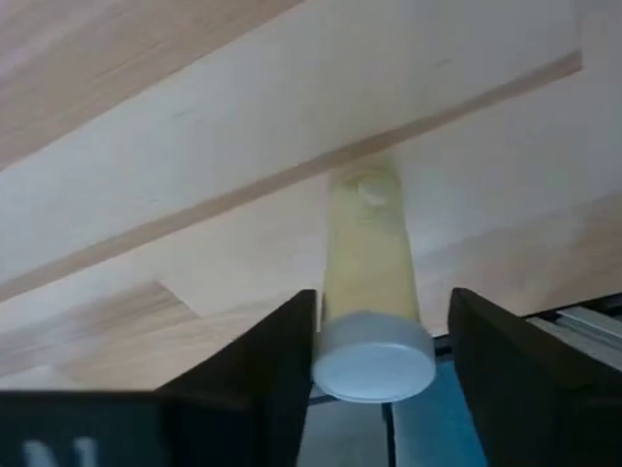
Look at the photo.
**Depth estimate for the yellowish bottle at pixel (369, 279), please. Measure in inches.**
3.9

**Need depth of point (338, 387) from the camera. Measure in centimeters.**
9.3

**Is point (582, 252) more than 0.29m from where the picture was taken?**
nope

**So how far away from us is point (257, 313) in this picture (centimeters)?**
17.9

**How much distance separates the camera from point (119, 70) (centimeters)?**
10.8

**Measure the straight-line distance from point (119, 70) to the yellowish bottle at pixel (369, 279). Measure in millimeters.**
81

